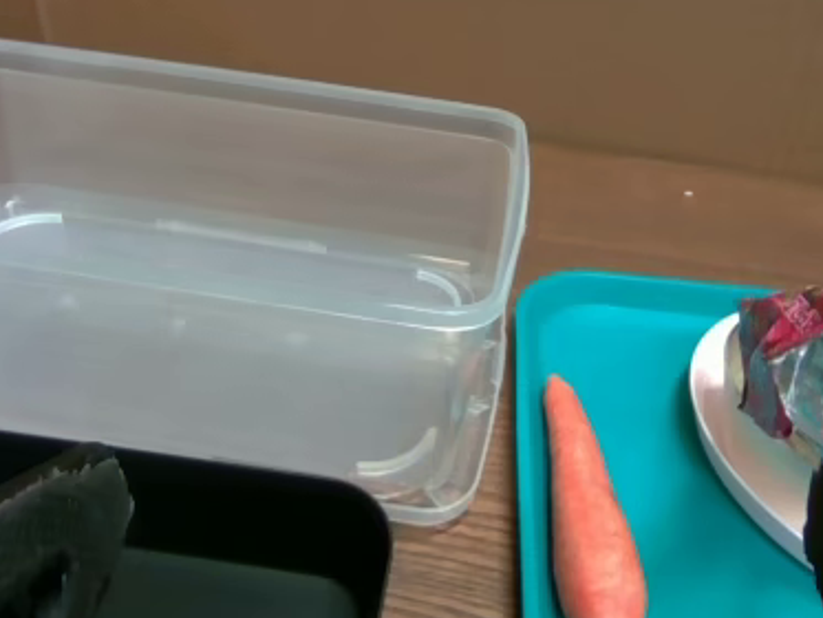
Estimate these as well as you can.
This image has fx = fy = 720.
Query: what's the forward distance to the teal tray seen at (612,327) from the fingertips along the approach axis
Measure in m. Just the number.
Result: 0.259
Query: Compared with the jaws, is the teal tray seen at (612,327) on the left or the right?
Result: right
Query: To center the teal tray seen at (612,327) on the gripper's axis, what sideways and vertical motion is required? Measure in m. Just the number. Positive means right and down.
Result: (0.078, 0.149)
